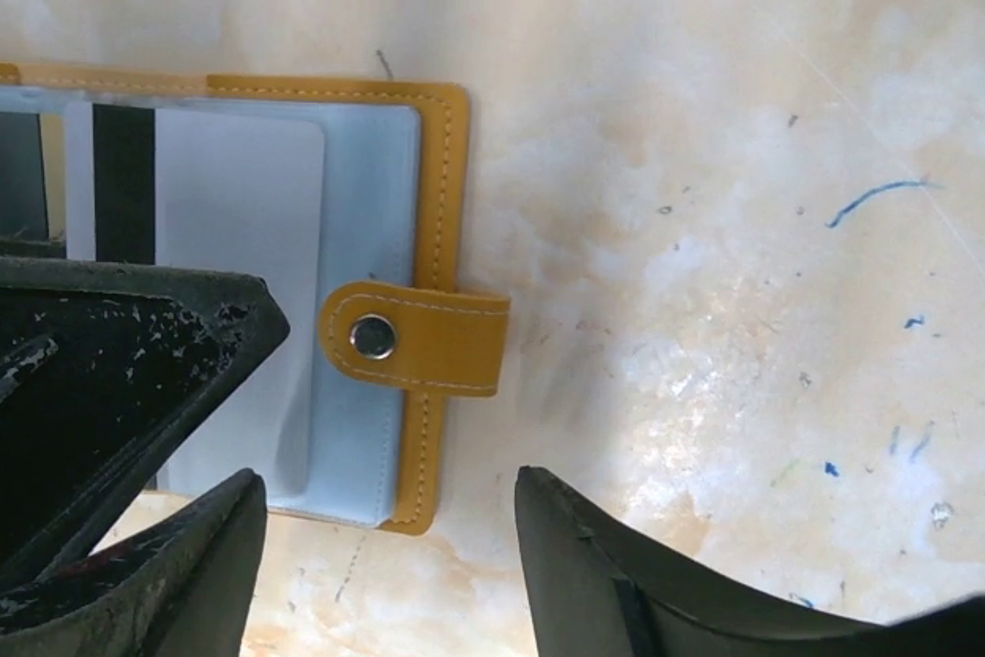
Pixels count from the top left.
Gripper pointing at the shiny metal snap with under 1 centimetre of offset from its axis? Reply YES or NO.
NO

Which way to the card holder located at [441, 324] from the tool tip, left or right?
right

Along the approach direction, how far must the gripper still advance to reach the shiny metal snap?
1.7 centimetres

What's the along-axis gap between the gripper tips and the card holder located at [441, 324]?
1.8 centimetres

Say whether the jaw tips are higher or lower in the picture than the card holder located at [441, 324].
lower

